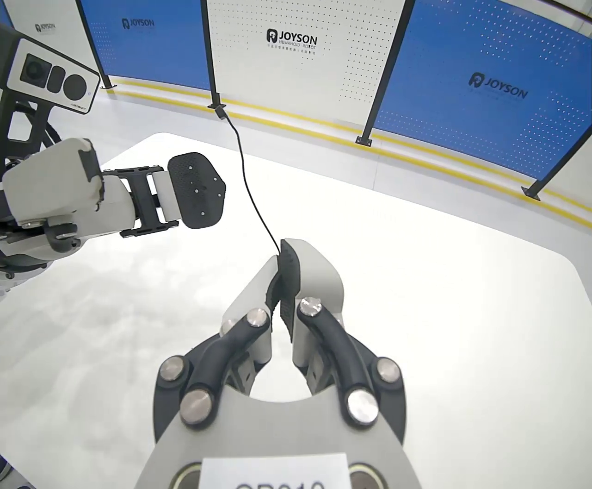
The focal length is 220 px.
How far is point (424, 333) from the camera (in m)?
0.290
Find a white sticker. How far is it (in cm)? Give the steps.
Location: (327, 471)
Endpoints: (201, 471), (348, 471)
Apparent size = 348 - 201 = 147 px
Physical size: about 3.4 cm
Distance = focal length * physical size / apparent size = 220 * 3.4 / 147 = 5.1 cm
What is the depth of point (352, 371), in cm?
6.4
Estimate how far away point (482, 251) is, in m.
0.393
